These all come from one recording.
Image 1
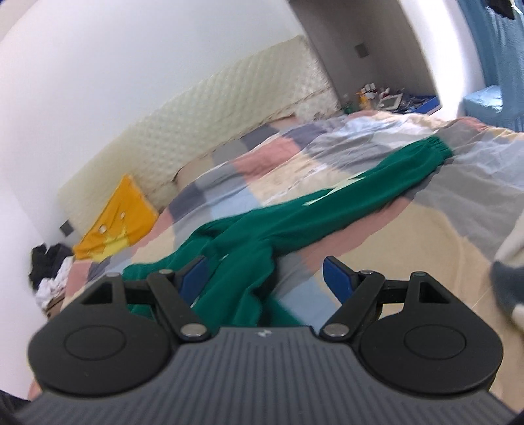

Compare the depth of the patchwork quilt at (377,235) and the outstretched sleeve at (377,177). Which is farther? the outstretched sleeve
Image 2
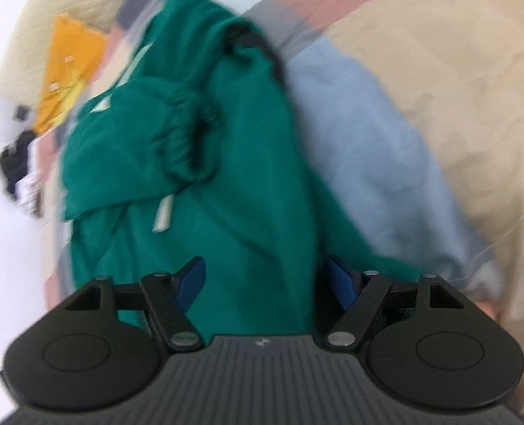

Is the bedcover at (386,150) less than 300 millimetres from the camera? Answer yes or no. yes
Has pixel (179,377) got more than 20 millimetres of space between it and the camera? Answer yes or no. yes
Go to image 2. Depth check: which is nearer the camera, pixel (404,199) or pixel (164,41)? pixel (404,199)
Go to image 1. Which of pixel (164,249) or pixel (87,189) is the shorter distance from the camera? pixel (164,249)
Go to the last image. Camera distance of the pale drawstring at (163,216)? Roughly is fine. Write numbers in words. two hundred sixty-five millimetres
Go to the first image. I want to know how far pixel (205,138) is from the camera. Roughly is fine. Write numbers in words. one thousand two hundred one millimetres
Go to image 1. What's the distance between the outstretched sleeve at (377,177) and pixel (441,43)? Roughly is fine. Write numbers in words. one thousand one hundred sixty-two millimetres
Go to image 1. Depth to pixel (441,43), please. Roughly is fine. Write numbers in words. eight hundred fifty-two millimetres
